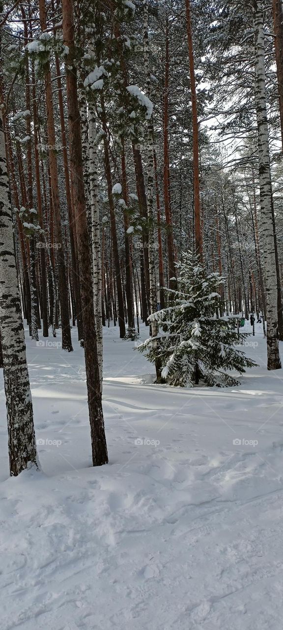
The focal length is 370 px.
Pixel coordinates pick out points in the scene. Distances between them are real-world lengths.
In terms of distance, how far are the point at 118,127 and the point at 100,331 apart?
361cm

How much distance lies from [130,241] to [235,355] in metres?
21.2

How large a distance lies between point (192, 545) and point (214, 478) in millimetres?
1065

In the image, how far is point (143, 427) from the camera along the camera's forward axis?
5.43 m

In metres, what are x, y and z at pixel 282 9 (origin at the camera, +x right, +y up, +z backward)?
(4.07, 8.82, -10.78)

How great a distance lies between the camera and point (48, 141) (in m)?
15.3

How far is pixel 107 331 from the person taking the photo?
25703mm

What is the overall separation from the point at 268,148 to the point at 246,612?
961cm

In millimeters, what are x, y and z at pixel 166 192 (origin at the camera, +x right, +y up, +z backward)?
(1120, 5511, -16844)

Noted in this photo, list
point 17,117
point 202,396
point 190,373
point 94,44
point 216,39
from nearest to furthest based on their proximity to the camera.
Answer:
point 94,44 < point 202,396 < point 190,373 < point 216,39 < point 17,117

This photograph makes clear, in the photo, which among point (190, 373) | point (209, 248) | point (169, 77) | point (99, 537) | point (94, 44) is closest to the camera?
point (99, 537)

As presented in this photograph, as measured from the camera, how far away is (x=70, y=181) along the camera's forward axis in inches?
704

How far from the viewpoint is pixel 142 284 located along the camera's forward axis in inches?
1109

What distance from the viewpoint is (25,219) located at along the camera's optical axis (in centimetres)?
1527

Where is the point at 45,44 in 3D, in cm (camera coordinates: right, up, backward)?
(-98, 276, -382)

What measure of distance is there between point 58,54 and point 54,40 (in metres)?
0.12

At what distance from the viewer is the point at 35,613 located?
2.35 m

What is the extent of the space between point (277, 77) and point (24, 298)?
74.8 ft

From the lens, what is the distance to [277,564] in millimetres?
2693

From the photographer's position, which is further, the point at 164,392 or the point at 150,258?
the point at 150,258

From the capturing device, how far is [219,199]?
1189 inches

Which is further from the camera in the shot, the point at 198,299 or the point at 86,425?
the point at 198,299

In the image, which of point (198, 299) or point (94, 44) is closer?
point (94, 44)
